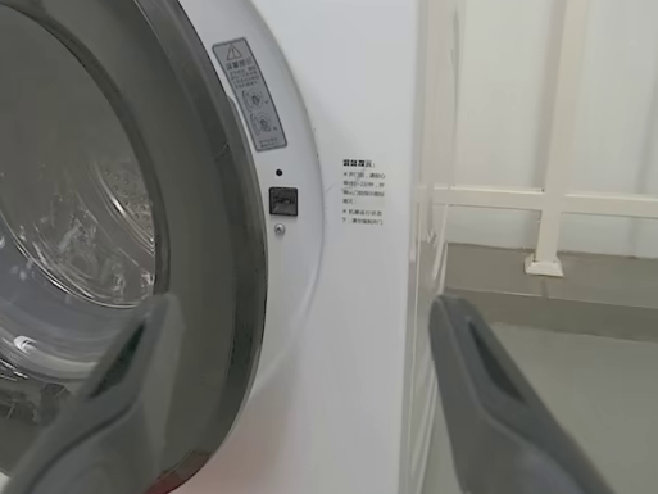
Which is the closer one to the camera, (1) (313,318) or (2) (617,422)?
(1) (313,318)

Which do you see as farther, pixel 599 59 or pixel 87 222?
pixel 599 59

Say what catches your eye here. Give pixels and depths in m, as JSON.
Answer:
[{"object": "small dark latch socket", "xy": [281, 202], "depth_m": 0.465}]

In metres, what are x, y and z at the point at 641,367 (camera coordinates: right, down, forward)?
(0.543, 0.212, 1.132)

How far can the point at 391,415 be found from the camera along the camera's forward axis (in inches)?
19.10

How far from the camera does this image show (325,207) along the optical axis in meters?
0.440

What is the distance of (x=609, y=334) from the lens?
4.032 ft

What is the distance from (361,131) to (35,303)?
360 mm

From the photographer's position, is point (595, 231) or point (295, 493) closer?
point (295, 493)

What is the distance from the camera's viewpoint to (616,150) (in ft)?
4.377

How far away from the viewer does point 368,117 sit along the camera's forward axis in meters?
0.414

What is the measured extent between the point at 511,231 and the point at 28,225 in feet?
3.640

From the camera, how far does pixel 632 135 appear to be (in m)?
1.318

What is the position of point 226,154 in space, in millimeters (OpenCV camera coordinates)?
(-62, -54, 370)

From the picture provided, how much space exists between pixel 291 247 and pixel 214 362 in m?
0.115

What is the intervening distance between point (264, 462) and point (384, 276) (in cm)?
20.6

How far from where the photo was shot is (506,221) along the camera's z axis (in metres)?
1.433

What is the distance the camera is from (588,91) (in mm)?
1309
